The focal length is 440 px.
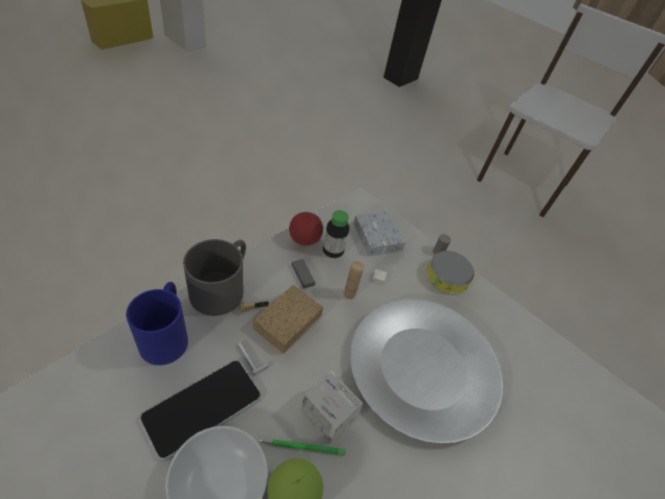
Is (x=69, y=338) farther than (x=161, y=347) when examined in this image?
Yes

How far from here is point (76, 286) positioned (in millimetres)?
1664

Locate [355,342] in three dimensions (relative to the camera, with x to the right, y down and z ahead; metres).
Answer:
(0.038, 0.150, 0.712)

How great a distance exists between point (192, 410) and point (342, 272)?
351 mm

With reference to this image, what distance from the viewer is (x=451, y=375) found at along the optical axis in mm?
712

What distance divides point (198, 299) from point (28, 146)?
2003mm

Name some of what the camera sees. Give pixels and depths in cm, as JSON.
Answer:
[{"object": "cylinder", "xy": [353, 280], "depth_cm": 74.7}, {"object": "can", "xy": [450, 271], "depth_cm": 82.0}, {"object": "block", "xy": [302, 273], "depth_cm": 79.7}, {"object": "mug", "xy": [215, 267], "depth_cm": 77.1}]

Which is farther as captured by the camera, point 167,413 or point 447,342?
point 447,342

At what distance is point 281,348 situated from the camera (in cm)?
69.4

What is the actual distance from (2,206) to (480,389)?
6.737 ft

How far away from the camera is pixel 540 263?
6.902 feet

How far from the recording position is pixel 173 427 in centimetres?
59.6

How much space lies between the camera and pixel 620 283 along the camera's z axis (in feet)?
6.863

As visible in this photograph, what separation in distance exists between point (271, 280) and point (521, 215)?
74.85 inches

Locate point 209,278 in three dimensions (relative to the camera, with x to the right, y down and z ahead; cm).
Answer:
(-21.6, 5.0, 77.1)

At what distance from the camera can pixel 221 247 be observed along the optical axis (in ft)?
2.406

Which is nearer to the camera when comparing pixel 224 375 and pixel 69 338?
pixel 224 375

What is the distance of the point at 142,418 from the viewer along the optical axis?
598 millimetres
